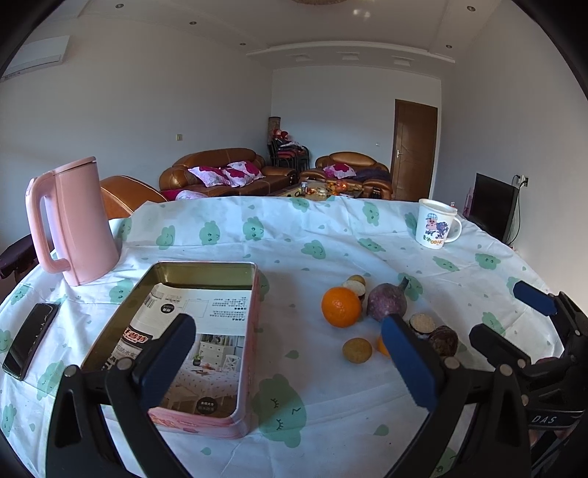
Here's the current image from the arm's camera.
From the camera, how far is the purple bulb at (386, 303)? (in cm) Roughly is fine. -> 23 cm
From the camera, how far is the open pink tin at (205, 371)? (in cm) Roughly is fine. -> 18 cm
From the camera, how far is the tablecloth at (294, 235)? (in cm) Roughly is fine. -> 47 cm
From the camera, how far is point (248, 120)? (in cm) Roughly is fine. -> 362 cm
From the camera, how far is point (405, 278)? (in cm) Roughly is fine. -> 24 cm
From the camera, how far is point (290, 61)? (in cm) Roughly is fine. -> 331 cm
